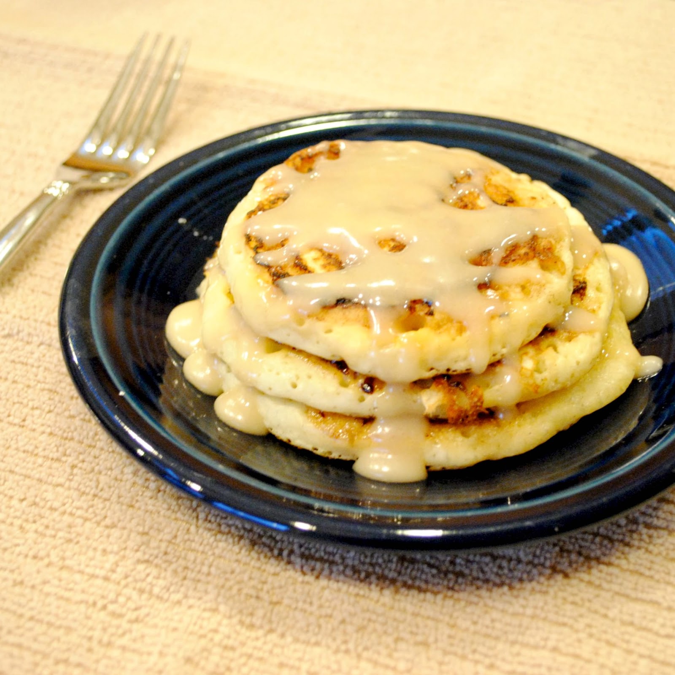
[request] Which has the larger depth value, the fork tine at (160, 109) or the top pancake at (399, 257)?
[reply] the fork tine
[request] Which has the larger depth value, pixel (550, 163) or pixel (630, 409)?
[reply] pixel (550, 163)
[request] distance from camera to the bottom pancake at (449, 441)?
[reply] 264mm
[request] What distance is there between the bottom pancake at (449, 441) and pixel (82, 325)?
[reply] 97mm
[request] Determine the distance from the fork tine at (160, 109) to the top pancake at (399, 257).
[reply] 179mm
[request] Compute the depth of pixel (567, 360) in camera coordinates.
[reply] 266mm
